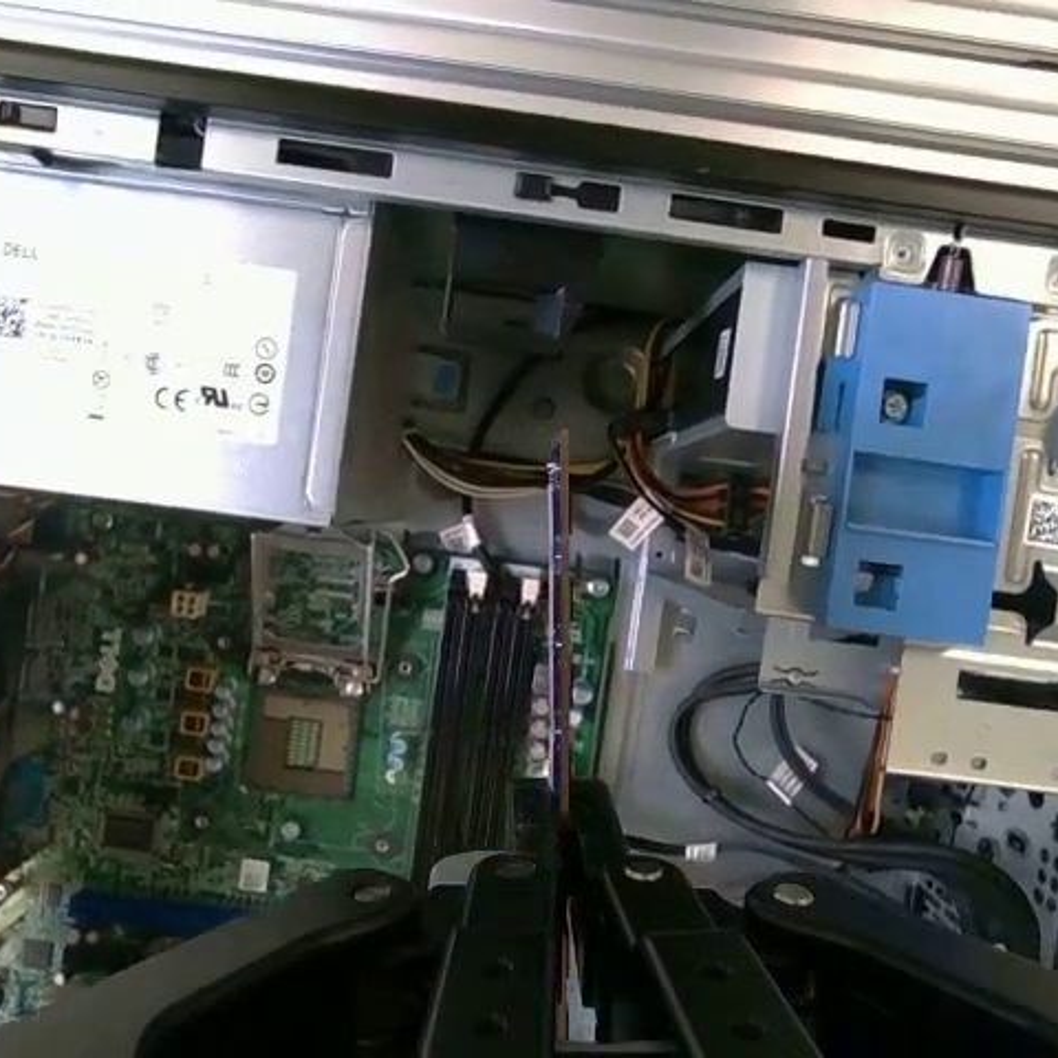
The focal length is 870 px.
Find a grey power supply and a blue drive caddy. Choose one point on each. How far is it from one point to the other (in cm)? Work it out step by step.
Grey power supply: at (80, 353), depth ≈ 21.2 cm
Blue drive caddy: at (904, 474), depth ≈ 20.9 cm
Gap in the image plane ≈ 20.2 cm
Depth gap = 21.2 - 20.9 = 0.3 cm
Distance = √(gap in the image plane² + depth gap²) = √(20.2² + 0.3²) = 20.2 cm
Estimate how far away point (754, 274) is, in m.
0.211
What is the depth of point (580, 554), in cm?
36.3
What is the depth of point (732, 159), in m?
0.197
